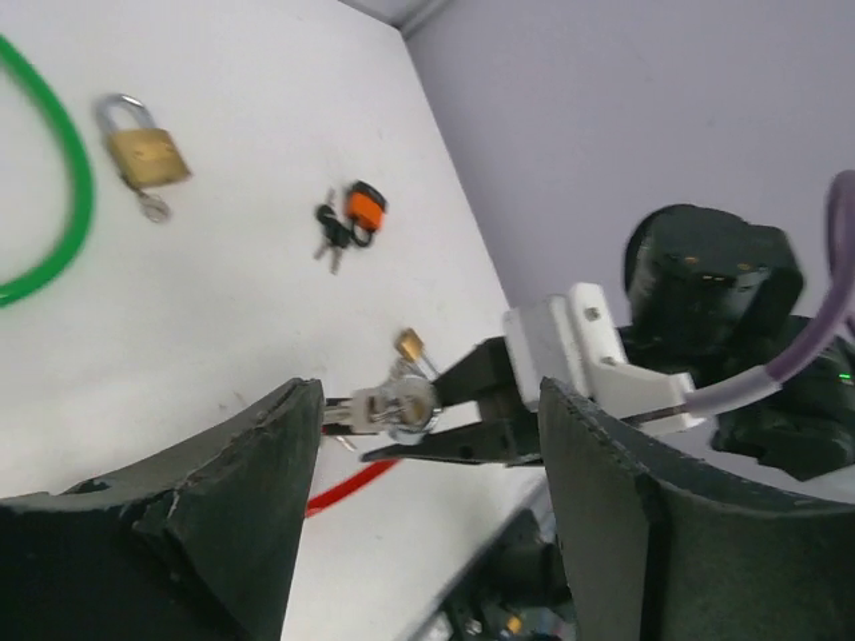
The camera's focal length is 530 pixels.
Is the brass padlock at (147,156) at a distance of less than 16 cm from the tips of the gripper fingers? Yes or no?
No.
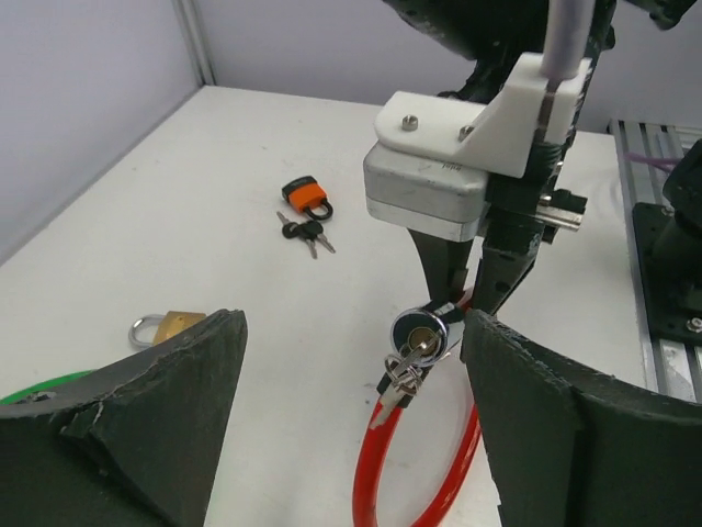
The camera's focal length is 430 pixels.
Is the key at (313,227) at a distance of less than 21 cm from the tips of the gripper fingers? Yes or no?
No.
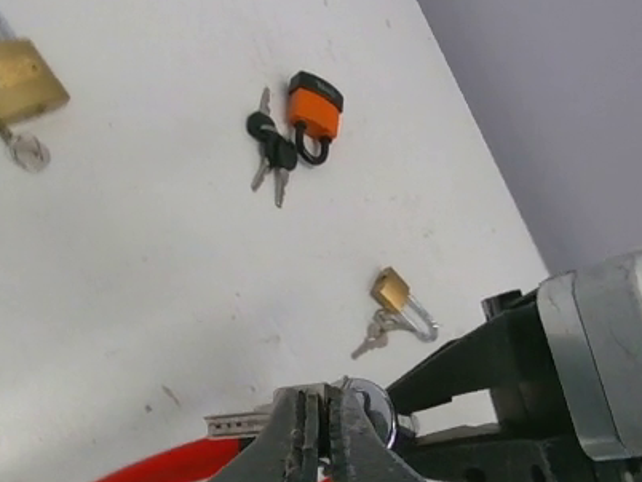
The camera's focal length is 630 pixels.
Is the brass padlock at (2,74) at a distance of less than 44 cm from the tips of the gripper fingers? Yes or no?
Yes.
